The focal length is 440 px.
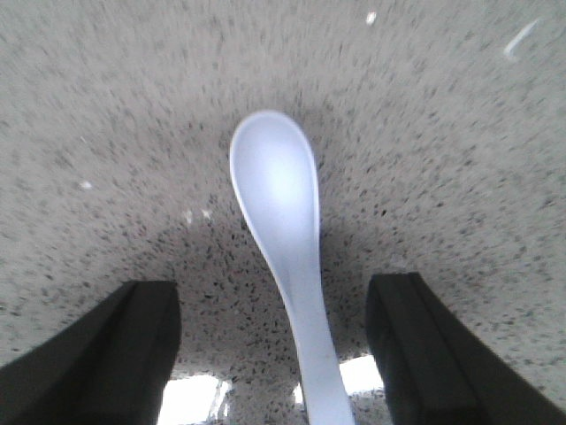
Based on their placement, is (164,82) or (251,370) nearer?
(251,370)

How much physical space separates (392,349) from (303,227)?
0.098 metres

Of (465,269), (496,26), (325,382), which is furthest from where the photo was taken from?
(496,26)

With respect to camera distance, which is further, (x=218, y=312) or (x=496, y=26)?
(x=496, y=26)

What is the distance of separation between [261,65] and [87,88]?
0.085 meters

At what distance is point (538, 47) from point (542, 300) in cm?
12.5

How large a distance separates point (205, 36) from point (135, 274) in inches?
4.73

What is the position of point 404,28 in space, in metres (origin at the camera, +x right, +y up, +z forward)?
(0.067, 0.084, 0.222)

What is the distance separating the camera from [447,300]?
0.195 m

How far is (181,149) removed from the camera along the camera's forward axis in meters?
0.207

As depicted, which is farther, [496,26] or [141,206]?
[496,26]

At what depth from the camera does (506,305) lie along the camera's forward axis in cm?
19.5

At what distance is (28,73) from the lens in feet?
0.703

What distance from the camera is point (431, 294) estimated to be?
9.7cm

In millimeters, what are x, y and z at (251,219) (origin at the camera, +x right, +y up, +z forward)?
(-9, -11, 187)

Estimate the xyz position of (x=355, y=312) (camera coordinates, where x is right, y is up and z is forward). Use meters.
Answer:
(0.037, -0.053, 0.193)

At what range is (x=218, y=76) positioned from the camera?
0.214 meters

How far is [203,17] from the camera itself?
0.726ft

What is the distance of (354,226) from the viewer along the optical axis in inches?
7.91

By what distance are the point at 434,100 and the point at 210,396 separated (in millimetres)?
171

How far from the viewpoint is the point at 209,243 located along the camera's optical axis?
7.79 inches

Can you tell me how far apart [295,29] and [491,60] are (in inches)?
3.90

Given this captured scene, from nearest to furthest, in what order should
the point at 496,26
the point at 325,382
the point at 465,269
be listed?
the point at 325,382
the point at 465,269
the point at 496,26
